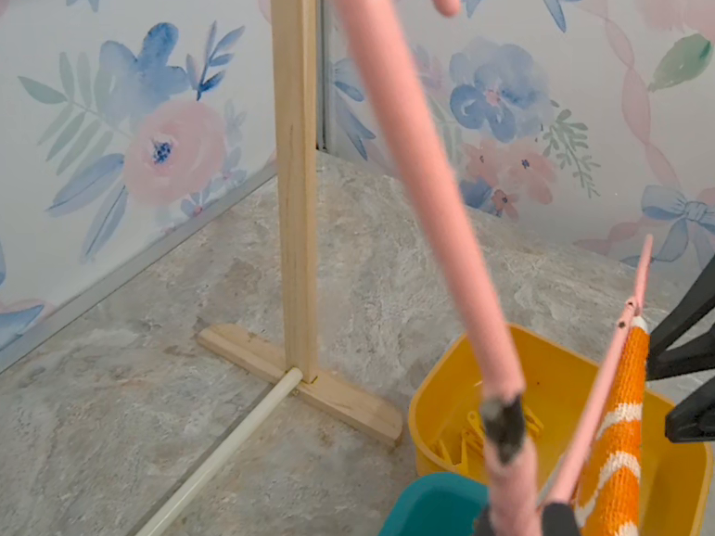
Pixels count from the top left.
the spot at pixel (182, 460) vs the spot at pixel (513, 413) closest: spot at pixel (513, 413)
the spot at pixel (96, 321) to the spot at pixel (513, 413) straight line (centimetres): 68.6
depth to the spot at pixel (96, 321) (centimetres): 71.0
distance camera to the spot at pixel (636, 204) (centimetres): 77.2
estimated depth of the spot at pixel (114, 208) (centimetres): 75.4
distance from camera to the spot at pixel (617, 164) (centimetres): 75.7
the spot at pixel (6, 280) depth from viewpoint (centimetres): 68.5
